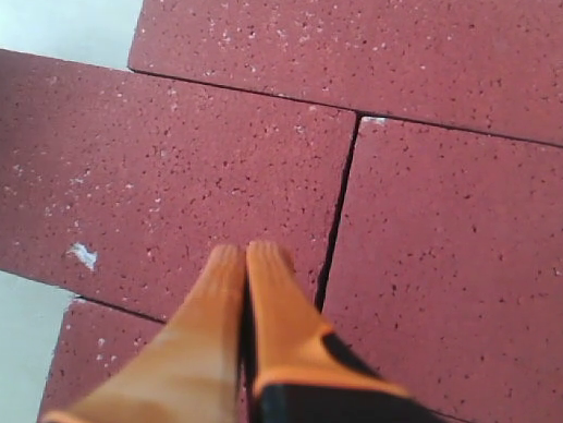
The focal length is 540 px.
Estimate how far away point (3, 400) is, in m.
0.33
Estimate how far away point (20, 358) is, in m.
0.33
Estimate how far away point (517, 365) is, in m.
0.22
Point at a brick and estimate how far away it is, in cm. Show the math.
Location: (60, 162)
Endpoints: (106, 301), (146, 77)
Span in pixels = sqrt((146 - 106)**2 + (301 - 77)**2) = 228 px
Actual span ~ 11.8 cm
Depth = focal length * actual span / span in pixels = 540 * 11.8 / 228 = 27.9 cm
